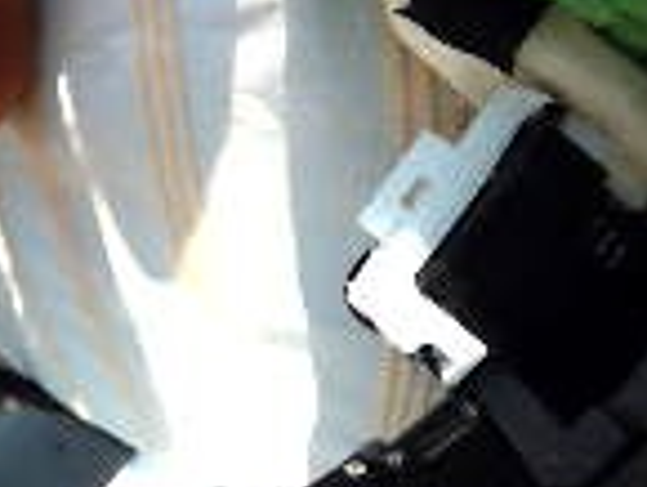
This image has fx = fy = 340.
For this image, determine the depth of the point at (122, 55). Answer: 2.8 inches
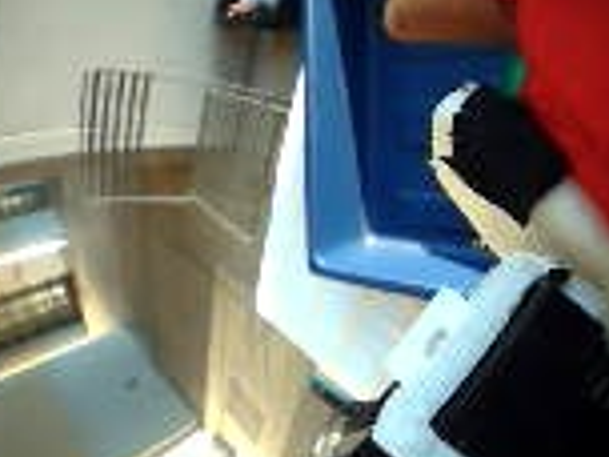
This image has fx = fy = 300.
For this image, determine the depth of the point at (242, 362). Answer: 81.5 inches
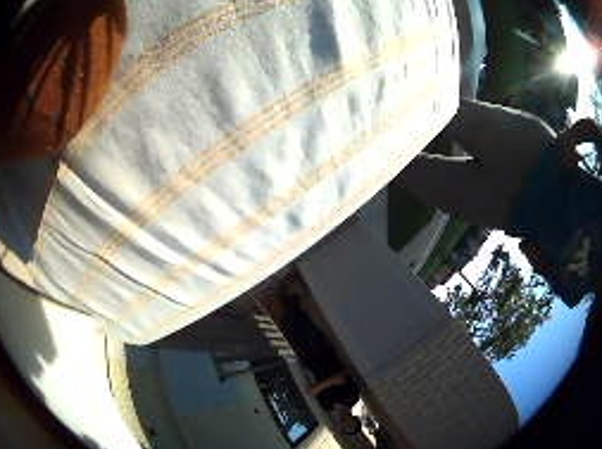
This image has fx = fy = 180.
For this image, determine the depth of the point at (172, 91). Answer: 2.3 inches
